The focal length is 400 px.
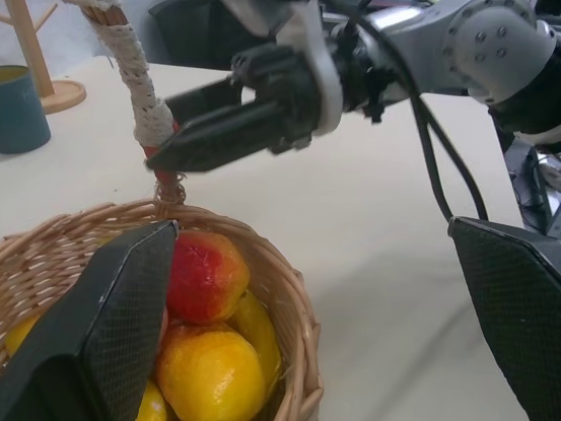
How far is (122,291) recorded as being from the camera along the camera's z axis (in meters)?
0.067

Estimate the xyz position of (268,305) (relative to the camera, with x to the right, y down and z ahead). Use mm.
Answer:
(-8, 58, 245)

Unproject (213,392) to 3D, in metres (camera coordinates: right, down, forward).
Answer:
(-0.032, 0.085, 0.188)

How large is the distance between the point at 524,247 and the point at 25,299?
0.273 meters

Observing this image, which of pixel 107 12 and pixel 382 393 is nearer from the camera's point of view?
pixel 107 12

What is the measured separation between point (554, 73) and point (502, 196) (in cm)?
21.7

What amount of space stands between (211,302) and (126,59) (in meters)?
0.132

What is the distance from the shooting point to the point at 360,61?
0.757 ft

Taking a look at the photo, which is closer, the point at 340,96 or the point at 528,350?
the point at 528,350

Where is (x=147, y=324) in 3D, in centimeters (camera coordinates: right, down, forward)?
(-2.6, 2.2, 7.9)

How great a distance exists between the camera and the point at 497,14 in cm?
22.5

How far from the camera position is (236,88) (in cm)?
26.2

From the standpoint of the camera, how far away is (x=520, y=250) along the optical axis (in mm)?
76

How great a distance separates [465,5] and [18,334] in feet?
1.081

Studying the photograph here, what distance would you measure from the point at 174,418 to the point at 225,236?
0.347 feet

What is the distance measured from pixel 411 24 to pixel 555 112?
0.110 meters

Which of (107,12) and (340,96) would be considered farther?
(340,96)

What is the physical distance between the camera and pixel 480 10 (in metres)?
0.226

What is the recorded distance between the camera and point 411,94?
9.47 inches

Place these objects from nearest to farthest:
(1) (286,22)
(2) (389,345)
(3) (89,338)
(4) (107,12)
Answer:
(3) (89,338) → (4) (107,12) → (1) (286,22) → (2) (389,345)

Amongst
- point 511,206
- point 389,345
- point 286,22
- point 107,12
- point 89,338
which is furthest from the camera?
point 511,206

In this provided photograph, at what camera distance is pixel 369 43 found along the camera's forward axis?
0.233 meters

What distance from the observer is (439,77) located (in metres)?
0.250
